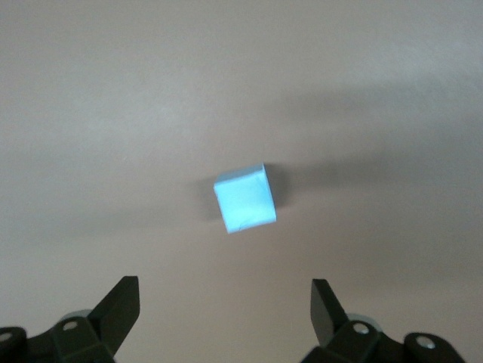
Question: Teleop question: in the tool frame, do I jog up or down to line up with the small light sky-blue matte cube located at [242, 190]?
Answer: up

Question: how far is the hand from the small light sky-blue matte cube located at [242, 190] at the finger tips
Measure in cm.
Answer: 17.3 cm

